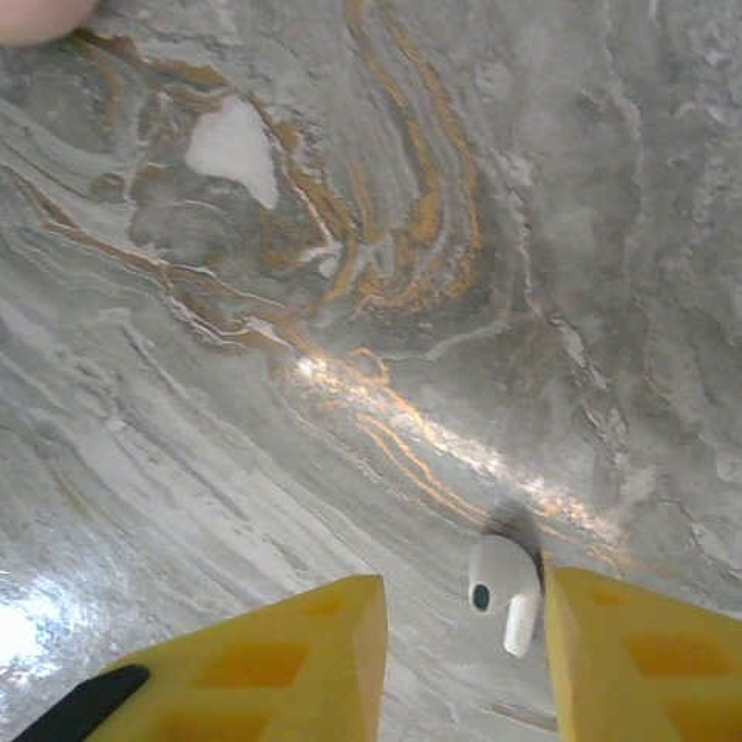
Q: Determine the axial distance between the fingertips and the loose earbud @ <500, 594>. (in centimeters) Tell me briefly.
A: 2.3 centimeters.
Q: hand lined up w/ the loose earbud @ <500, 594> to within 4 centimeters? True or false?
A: True.
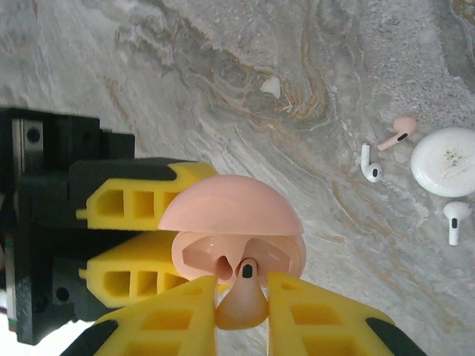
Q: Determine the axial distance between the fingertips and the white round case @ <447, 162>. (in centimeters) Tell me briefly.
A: 11.5 centimeters.
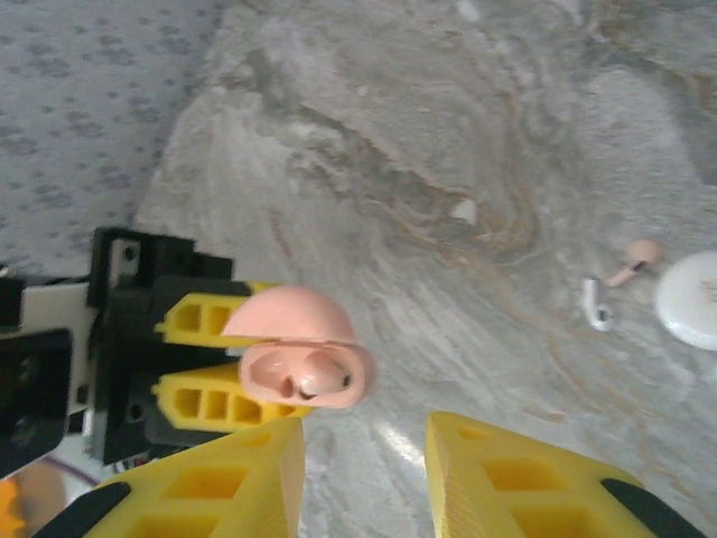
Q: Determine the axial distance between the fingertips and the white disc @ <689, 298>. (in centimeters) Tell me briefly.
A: 11.7 centimeters.
